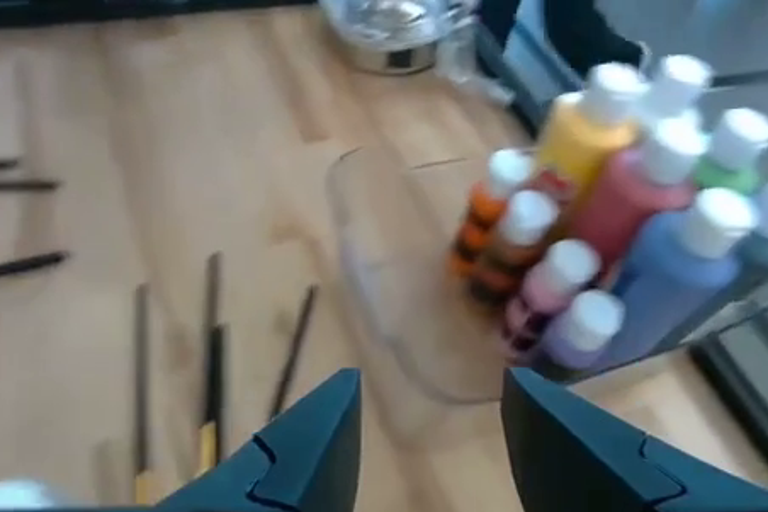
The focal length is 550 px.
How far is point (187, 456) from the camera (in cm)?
31.8
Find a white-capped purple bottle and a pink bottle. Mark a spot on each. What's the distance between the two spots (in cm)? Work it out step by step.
White-capped purple bottle: pixel (678, 269), depth ~ 26.7 cm
Pink bottle: pixel (641, 187), depth ~ 29.4 cm
Offset across the image ~ 4.6 cm
Depth offset = 29.4 - 26.7 = 2.7 cm
Straight-line distance = sqrt(offset across the image**2 + depth offset**2) = sqrt(4.6**2 + 2.7**2) = 5.3 cm
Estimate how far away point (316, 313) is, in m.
0.383
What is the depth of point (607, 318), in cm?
28.5
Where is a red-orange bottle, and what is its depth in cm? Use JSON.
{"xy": [508, 162], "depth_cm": 34.4}
